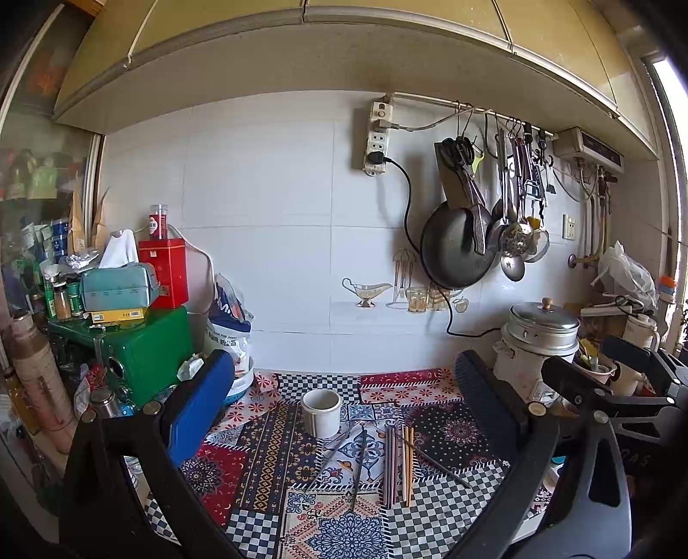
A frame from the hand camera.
measured depth of pixel (x=381, y=354):
74.8 centimetres.
pixel (x=268, y=145) distance from lens:
63.0 centimetres.
closer one (pixel (x=434, y=328), pixel (x=309, y=450)):
Pixel (x=309, y=450).
depth at pixel (x=300, y=173):
64.8 centimetres.
pixel (x=357, y=363) or pixel (x=205, y=452) in front:
Pixel (x=205, y=452).
d(pixel (x=357, y=363), pixel (x=300, y=173)):
55.8 centimetres.
